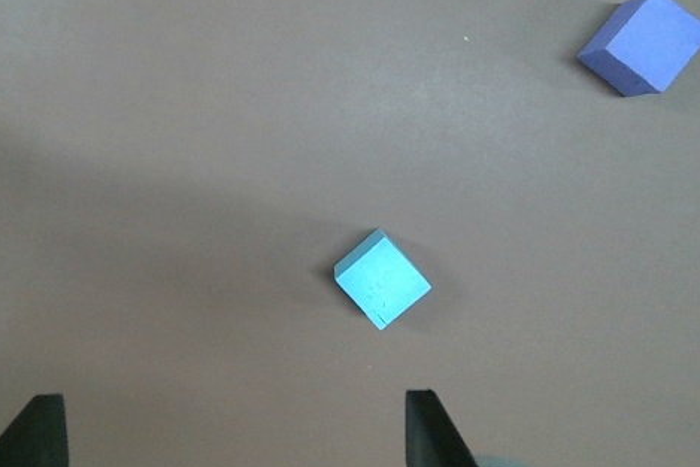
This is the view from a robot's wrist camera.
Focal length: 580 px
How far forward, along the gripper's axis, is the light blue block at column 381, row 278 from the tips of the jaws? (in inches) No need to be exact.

13 in

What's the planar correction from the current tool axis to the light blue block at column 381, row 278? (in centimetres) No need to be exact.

11 cm to the right and 6 cm down

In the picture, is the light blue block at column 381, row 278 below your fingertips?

no

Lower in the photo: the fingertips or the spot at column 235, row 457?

the spot at column 235, row 457

